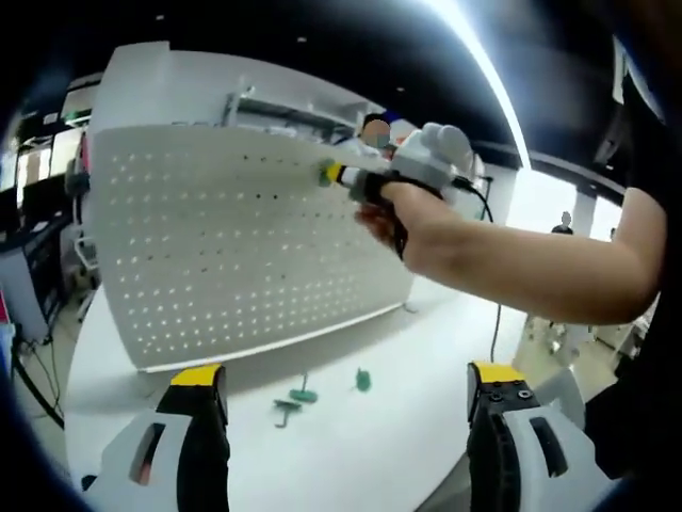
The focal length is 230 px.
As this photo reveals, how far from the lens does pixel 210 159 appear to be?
0.223m

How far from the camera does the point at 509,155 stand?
374.6 centimetres

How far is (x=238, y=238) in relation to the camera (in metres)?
0.289

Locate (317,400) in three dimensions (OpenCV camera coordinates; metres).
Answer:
(-0.044, 0.221, 0.310)

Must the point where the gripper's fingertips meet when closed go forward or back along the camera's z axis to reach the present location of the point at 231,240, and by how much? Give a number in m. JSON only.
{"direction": "forward", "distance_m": 0.159}

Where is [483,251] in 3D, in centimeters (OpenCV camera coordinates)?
(10.1, -0.7, 14.3)

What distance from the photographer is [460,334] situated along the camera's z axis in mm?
549

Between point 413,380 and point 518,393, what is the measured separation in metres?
0.369

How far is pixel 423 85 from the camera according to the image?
241.8cm

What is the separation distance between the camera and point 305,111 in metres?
2.037

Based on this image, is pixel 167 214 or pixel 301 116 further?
pixel 301 116

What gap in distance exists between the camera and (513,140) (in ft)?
10.009

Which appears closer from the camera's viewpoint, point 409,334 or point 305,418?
point 305,418

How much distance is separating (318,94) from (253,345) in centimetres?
327.0

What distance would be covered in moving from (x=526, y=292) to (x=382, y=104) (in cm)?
407.7

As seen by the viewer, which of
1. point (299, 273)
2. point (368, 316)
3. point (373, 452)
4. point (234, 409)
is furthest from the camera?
point (368, 316)

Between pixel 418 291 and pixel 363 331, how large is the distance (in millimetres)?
345

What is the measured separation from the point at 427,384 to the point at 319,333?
0.828ft

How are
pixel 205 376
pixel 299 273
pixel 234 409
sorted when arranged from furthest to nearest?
1. pixel 299 273
2. pixel 234 409
3. pixel 205 376

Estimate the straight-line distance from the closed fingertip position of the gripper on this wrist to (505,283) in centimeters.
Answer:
12.4

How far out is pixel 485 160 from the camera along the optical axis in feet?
14.484

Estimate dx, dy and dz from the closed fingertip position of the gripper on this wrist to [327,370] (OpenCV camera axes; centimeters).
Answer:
(-2.9, 14.9, 25.4)

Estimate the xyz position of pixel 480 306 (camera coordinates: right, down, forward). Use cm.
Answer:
(51.3, 17.3, 73.9)

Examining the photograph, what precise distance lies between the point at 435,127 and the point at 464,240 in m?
0.121

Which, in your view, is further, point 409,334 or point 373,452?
point 409,334

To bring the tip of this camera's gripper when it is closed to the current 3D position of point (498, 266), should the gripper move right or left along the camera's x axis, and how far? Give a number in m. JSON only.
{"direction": "right", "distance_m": 0.113}

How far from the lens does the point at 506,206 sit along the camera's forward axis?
4.126m
